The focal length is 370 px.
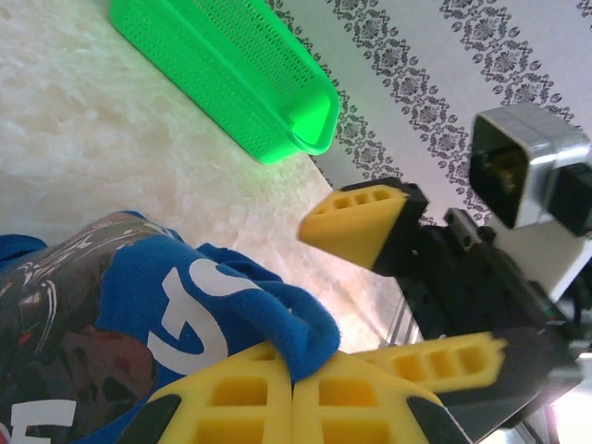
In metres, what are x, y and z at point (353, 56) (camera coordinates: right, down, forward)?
(0.116, -0.304, 0.655)

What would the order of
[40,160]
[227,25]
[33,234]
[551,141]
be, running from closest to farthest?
[551,141]
[33,234]
[40,160]
[227,25]

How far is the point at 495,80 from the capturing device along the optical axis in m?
0.574

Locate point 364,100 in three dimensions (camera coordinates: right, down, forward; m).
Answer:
(0.140, -0.232, 0.677)

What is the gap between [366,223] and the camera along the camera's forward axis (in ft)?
0.699

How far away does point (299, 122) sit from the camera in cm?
67.7

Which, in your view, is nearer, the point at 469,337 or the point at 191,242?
the point at 469,337

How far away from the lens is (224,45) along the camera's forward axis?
64.7 centimetres

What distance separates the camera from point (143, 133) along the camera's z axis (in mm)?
435

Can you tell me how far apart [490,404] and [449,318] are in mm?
77

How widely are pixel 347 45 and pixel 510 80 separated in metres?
0.275

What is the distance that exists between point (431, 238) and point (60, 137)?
0.356 meters

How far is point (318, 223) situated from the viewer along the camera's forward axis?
208 mm

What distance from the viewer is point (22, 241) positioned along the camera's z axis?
28.2cm

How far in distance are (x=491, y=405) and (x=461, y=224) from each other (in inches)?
4.30

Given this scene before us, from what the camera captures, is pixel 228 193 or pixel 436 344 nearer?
pixel 436 344

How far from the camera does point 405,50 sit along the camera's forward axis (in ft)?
2.014

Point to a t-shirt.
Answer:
[185, 296]
